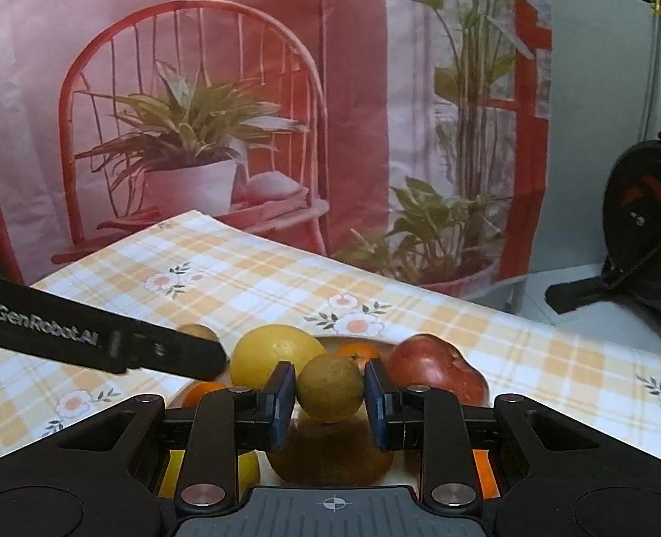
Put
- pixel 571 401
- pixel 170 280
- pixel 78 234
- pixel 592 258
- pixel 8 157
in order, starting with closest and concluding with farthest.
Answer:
pixel 571 401, pixel 170 280, pixel 8 157, pixel 78 234, pixel 592 258

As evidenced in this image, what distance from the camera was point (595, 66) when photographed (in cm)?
102.6

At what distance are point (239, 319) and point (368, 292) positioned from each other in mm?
118

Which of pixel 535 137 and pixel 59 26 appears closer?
pixel 59 26

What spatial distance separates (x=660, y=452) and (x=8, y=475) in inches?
12.27

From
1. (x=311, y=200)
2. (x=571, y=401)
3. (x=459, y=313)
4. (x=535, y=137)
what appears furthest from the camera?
(x=535, y=137)

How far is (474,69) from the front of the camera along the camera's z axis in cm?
67.9

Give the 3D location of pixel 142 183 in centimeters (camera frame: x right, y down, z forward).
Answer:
(-28.2, -12.8, 58.7)

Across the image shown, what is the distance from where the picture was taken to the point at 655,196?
2.970 feet

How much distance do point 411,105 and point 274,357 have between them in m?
0.582

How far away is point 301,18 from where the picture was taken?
1.816ft

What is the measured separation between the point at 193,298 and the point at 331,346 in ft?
0.563

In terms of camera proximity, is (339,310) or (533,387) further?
(339,310)

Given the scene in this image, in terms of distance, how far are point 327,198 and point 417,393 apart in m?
0.626

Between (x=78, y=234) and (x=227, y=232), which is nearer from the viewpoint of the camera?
(x=227, y=232)

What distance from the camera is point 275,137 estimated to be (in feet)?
2.060

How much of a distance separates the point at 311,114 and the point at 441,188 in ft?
0.938

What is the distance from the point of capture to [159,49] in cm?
50.7

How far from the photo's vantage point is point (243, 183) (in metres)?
0.641

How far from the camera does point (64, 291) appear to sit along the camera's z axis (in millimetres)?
405

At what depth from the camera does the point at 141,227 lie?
0.617 m

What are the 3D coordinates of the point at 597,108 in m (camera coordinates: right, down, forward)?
(0.849, -0.510, 1.087)

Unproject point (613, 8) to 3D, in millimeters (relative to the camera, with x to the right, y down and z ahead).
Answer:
(893, -821, 932)
